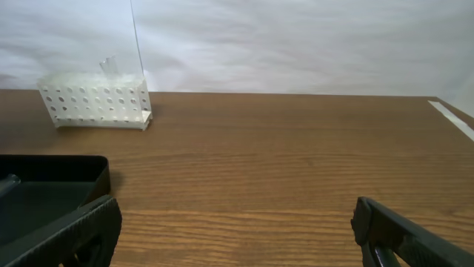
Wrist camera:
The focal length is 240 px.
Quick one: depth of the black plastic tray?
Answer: 33.3 centimeters
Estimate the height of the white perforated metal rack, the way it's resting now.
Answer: 9.1 centimeters
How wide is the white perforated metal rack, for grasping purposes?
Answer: 10.0 centimeters
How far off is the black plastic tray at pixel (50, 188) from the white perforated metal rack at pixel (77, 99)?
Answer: 18.0 centimeters
